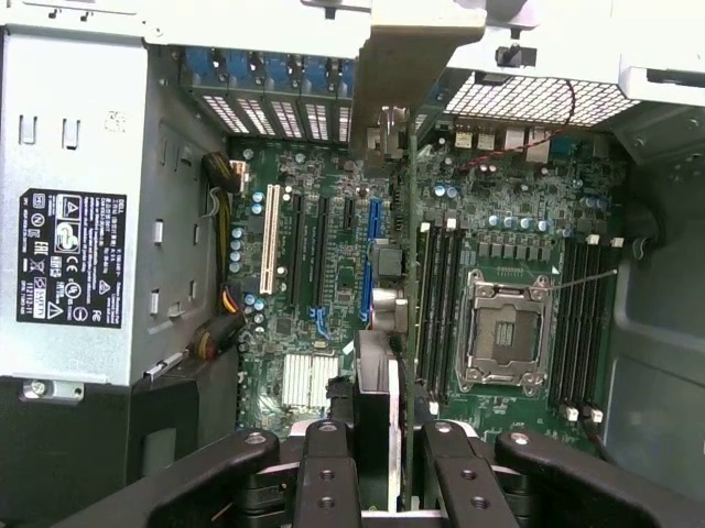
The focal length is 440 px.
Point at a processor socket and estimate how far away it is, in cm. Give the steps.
Position in the image: (505, 318)
Endpoints: (499, 384), (507, 285)
Size in the image = sqrt((507 - 499)**2 + (384 - 285)**2) = 99 px
Physical size ~ 8.2 cm
Distance from the camera = focal length * physical size / size in the image = 440 * 8.2 / 99 = 36.4 cm
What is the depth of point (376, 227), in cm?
34.7
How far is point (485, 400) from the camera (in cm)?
36.0
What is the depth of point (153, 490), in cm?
8.1
